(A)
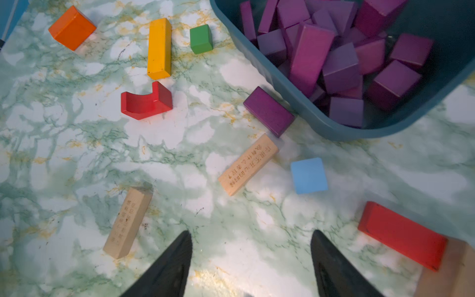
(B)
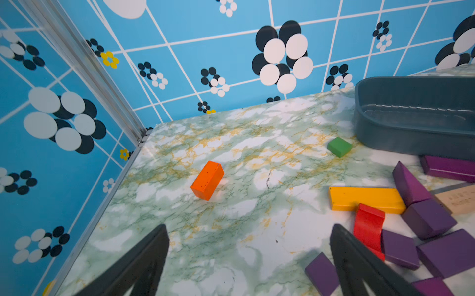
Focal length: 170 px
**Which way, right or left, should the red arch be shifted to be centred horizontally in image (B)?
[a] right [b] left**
b

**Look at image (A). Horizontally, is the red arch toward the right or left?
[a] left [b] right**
a

